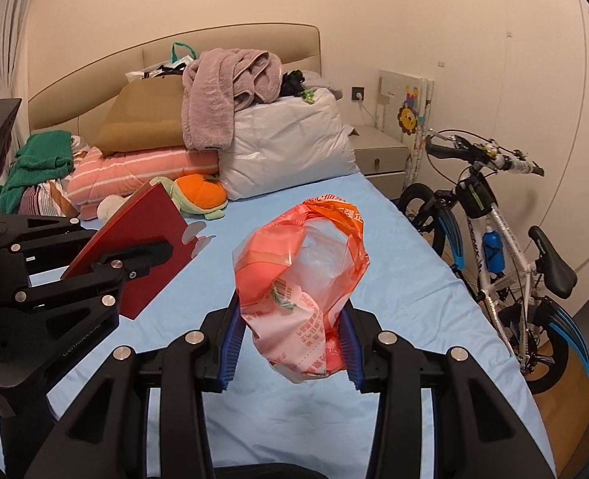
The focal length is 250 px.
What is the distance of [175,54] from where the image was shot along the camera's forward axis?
0.783m

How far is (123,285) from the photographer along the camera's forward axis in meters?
0.109

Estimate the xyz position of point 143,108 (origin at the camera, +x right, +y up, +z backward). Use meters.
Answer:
(-0.522, 0.449, -0.657)

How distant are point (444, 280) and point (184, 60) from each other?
1229mm

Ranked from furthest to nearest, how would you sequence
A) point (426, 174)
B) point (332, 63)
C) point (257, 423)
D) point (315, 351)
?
point (426, 174) → point (332, 63) → point (257, 423) → point (315, 351)

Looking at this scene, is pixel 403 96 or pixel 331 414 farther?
pixel 403 96

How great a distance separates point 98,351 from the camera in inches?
14.79

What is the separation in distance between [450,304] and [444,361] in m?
0.525

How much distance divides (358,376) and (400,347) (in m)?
0.017

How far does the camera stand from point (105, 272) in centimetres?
10.3

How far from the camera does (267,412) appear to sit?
33.7 cm

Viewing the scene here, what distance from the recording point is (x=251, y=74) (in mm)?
648

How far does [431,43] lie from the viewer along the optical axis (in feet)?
2.813

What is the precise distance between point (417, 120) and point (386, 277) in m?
1.040

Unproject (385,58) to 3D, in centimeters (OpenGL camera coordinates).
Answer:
(57.7, 111.8, -116.8)

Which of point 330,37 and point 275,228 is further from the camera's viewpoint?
point 330,37

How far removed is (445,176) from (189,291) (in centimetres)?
132.1

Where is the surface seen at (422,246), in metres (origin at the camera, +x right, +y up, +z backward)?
(0.357, -0.021, -0.630)

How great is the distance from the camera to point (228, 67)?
63.3 cm

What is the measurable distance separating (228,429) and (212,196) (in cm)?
61.0

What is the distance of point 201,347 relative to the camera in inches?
2.93

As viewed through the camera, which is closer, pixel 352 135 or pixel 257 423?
pixel 257 423

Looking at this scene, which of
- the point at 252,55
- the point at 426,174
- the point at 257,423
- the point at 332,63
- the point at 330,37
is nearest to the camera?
the point at 257,423
